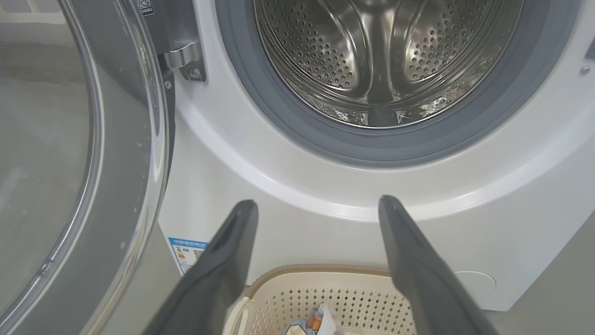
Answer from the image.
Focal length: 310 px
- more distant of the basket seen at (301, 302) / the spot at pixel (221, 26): basket seen at (301, 302)
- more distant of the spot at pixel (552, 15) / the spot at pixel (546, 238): spot at pixel (546, 238)
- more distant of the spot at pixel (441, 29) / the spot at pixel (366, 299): spot at pixel (441, 29)
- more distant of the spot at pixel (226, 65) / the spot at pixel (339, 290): spot at pixel (339, 290)
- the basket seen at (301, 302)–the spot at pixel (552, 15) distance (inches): 18
